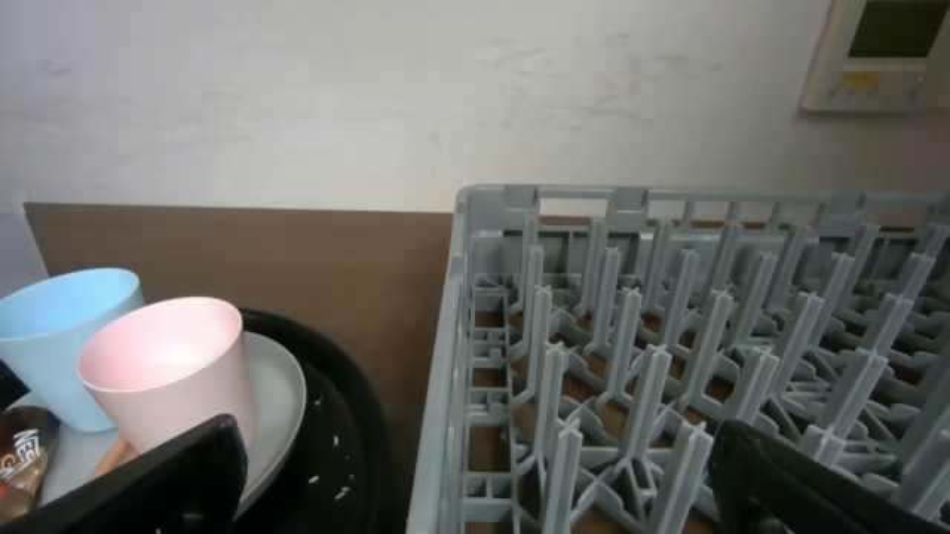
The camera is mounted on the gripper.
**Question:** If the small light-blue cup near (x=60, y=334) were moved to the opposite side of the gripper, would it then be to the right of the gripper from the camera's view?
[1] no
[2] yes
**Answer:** [2]

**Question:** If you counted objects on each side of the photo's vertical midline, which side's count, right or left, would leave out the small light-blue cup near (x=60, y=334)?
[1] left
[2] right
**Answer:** [2]

